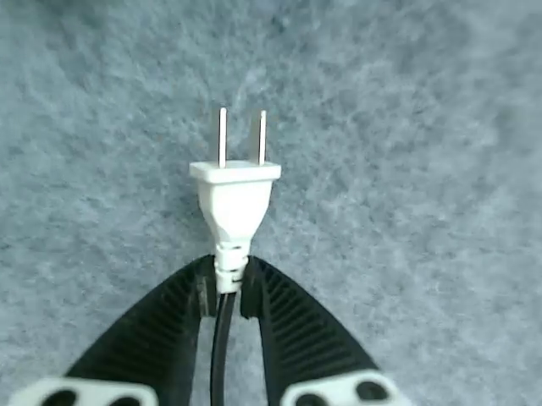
What's the distance from my viewpoint to the surface at x=213, y=71? Answer in a sentence.
It's about 12.3 cm away.
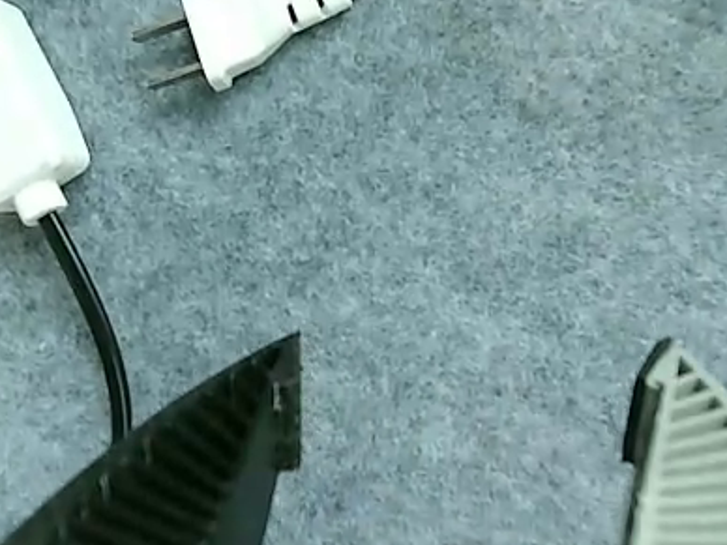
What's the distance from my viewpoint to the loose two-prong plug located at x=238, y=32? Answer in a sentence.
It's about 18.5 cm away.
